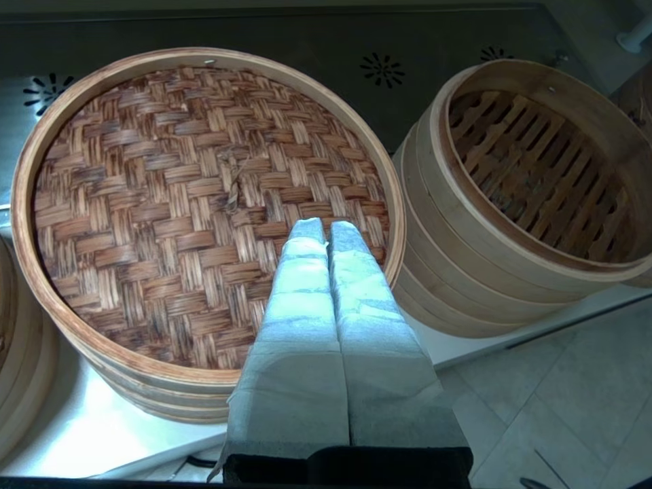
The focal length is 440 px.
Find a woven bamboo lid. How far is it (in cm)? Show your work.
Pixel: (193, 150)
Endpoints: (43, 303), (350, 109)
Span in the image = sqrt((350 - 43)^2 + (303 - 109)^2) = 363 px
Real span ≈ 26.3 cm
Distance = focal length * real span / span in the image = 440 * 26.3 / 363 = 31.9 cm
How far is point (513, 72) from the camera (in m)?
0.485
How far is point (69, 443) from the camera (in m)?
0.374
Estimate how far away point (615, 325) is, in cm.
165.7
